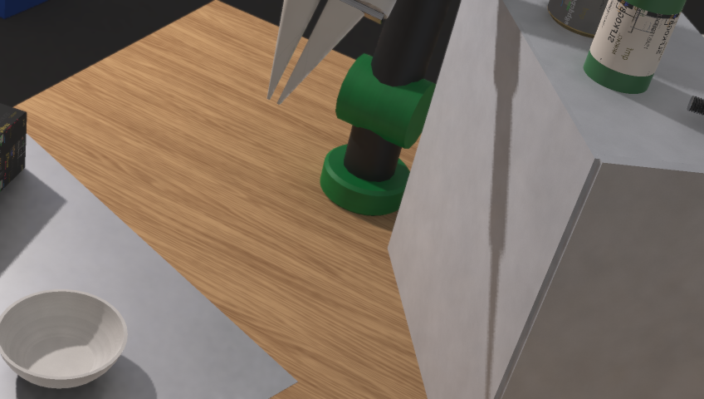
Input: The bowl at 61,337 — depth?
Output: 90.0 centimeters
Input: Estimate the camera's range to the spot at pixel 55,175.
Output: 109.2 centimeters
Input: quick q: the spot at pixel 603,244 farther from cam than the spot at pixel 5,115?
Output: nope
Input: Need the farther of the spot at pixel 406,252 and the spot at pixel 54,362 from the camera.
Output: the spot at pixel 406,252
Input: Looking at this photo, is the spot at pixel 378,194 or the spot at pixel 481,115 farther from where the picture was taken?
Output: the spot at pixel 378,194
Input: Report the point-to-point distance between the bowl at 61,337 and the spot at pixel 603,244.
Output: 48.2 centimeters
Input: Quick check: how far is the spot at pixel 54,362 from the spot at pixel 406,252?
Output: 36.5 centimeters
